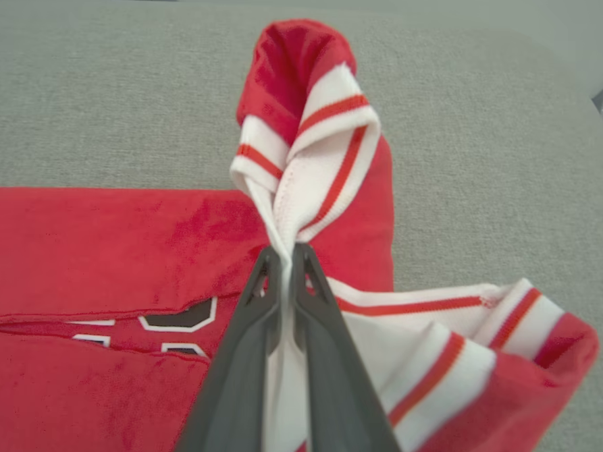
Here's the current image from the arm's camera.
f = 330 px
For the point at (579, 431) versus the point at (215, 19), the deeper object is the point at (215, 19).
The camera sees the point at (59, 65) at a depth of 23 cm.
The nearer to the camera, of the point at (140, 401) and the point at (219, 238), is the point at (140, 401).
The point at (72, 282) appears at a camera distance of 16 cm.
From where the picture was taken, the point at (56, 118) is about 21 cm away.
